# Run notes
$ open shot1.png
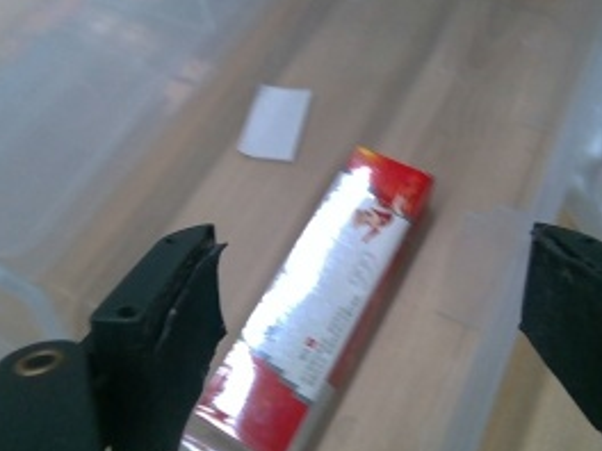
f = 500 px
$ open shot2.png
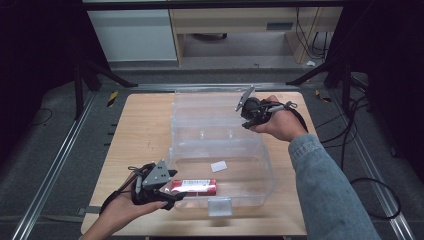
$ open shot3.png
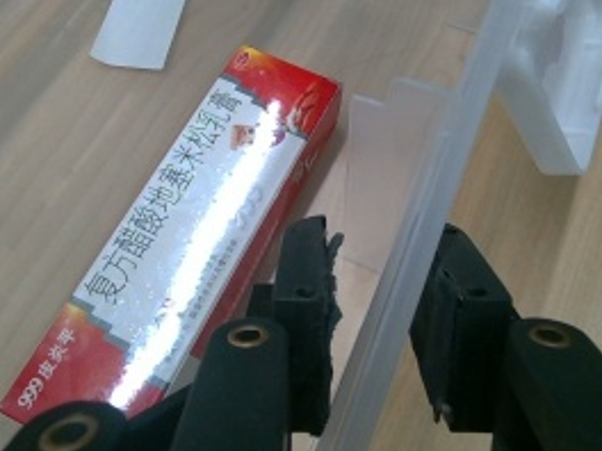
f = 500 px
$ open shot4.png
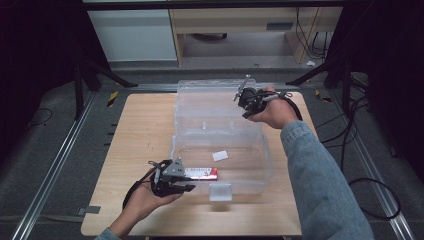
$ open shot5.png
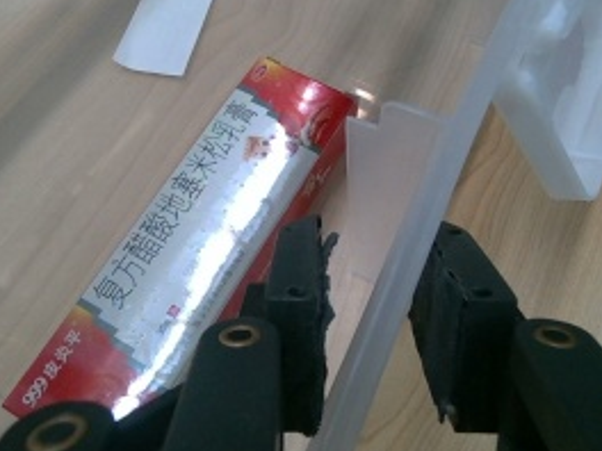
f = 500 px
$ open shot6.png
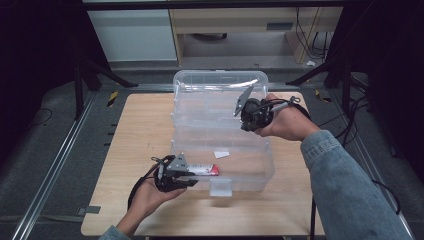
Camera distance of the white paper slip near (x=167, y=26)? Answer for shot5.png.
around 23.4 centimetres

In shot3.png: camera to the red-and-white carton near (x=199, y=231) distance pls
around 17.0 centimetres

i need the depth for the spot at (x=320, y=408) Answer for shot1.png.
around 20.1 centimetres

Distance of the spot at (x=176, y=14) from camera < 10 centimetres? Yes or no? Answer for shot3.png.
no

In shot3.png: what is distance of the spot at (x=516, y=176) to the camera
around 19.4 centimetres

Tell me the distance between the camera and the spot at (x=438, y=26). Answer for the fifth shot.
around 22.7 centimetres

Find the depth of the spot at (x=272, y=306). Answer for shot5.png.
around 7.8 centimetres

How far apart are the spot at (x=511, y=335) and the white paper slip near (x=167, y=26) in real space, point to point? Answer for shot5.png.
around 21.7 centimetres

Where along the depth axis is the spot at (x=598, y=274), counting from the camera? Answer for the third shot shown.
around 17.8 centimetres

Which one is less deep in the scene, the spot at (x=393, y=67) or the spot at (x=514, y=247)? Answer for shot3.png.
the spot at (x=514, y=247)

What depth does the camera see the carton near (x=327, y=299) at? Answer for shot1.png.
around 20.9 centimetres

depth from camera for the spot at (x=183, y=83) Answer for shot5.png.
around 22.0 centimetres

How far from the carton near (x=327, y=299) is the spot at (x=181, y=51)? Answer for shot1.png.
around 21.6 centimetres

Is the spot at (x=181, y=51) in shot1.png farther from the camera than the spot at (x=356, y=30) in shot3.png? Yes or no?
yes

